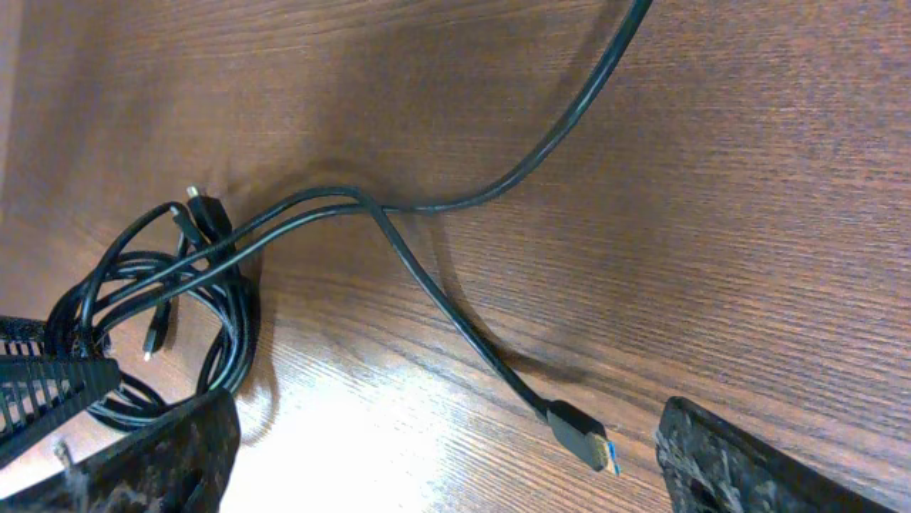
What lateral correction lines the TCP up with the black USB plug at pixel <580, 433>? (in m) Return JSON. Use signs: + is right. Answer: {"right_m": 0.042}
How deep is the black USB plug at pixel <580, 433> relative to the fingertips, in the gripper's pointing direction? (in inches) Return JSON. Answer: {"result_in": 1.6}
